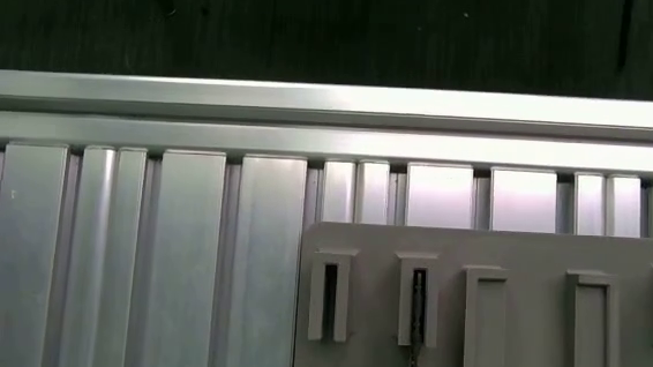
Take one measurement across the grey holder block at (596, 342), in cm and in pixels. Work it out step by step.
True span ≈ 2.1 cm
Edges: (567, 342), (618, 342)
Apparent span = 618 − 567 = 51 px
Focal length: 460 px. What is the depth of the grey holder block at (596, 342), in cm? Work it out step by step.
Depth = focal length × true span ÷ apparent span = 460 × 2.1 ÷ 51 = 18.9 cm
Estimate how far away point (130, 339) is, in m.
0.207
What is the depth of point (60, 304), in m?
0.208
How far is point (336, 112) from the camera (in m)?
0.214
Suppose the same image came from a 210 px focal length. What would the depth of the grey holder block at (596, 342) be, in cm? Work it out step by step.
Depth = focal length × true span ÷ apparent span = 210 × 2.1 ÷ 51 = 8.6 cm
